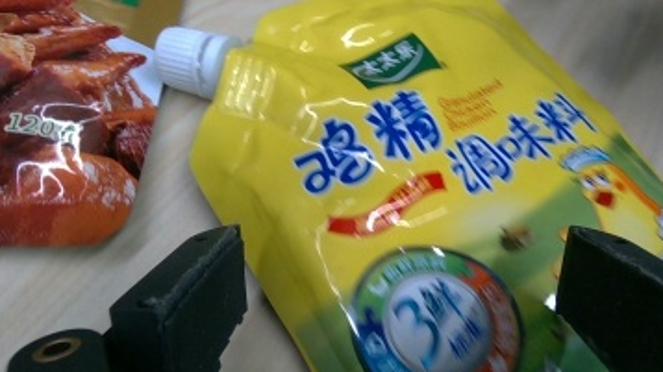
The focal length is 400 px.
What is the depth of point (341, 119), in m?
0.120
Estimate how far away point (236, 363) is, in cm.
10.4
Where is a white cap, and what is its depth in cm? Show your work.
Pixel: (191, 50)
Edge pixels: (157, 47), (222, 68)
Span in the image = √((222 - 157)² + (68 - 47)²) = 68 px
Actual span ≈ 2.2 cm
Distance = focal length · actual span / span in the image = 400 · 2.2 / 68 = 12.9 cm
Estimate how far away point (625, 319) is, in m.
0.072
